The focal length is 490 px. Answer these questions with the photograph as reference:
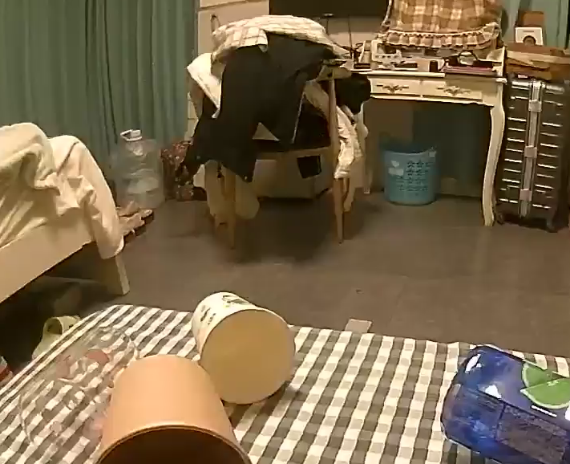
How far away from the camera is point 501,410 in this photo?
0.787 feet

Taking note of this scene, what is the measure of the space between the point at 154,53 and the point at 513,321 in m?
2.964

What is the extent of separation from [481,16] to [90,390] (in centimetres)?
248.0

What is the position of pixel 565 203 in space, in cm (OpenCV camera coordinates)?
(134.5, -19.1, 214.9)

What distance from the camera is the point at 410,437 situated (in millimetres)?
299

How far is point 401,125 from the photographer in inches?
104.65

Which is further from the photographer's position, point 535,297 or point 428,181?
point 428,181

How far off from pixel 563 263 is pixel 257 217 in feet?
4.779

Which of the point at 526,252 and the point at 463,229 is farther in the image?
the point at 463,229

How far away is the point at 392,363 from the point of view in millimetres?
382

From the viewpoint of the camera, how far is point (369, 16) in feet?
8.310

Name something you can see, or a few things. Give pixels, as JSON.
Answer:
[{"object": "blue transparent cup", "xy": [535, 421]}]

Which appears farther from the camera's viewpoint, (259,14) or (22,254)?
(259,14)

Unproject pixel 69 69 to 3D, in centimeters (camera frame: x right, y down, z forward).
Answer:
(-161.7, -124.1, 327.4)

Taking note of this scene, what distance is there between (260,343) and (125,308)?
23.2 centimetres

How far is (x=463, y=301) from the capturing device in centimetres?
154.1

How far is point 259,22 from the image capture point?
5.475ft

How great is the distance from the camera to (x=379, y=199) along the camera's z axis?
2647mm
